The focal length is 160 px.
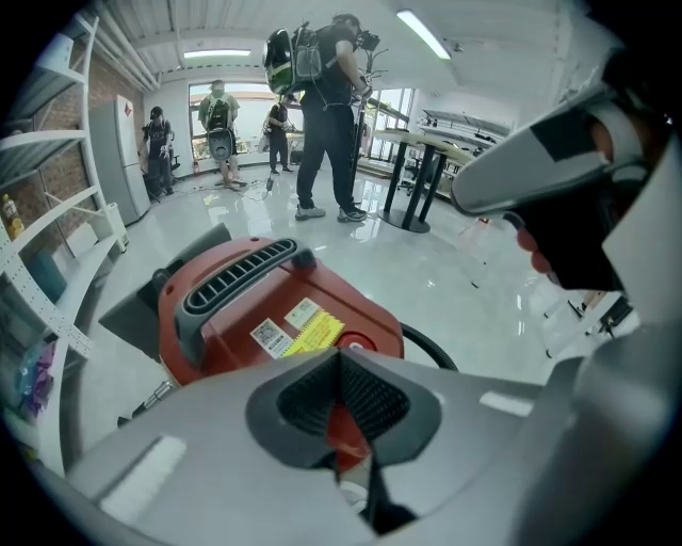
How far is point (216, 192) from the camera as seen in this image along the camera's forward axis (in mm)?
1710

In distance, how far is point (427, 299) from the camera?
2.346 feet

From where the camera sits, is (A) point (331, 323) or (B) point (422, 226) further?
(B) point (422, 226)

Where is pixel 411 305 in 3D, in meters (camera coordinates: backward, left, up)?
(-0.675, -0.316, -0.133)

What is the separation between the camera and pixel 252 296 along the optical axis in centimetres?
13.5

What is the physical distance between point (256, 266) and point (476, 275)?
130.1cm

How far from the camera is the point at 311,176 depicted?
107.9cm

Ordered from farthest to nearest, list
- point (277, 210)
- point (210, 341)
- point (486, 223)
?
point (486, 223) → point (277, 210) → point (210, 341)

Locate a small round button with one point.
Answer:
[353, 344]

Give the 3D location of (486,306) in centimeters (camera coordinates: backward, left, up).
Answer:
(-71.7, -81.7, -17.4)

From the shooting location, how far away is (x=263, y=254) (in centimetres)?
12.4

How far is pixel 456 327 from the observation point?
23.76 inches

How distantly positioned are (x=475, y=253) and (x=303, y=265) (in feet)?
5.384

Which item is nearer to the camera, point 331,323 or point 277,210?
point 331,323

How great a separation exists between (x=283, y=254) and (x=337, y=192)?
1.177m

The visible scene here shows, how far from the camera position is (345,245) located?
0.974m

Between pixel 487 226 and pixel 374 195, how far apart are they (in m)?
2.003

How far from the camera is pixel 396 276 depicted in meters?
0.813

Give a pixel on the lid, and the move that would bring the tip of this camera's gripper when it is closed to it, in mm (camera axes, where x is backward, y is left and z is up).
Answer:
(265, 316), offset (-16, 70, 19)
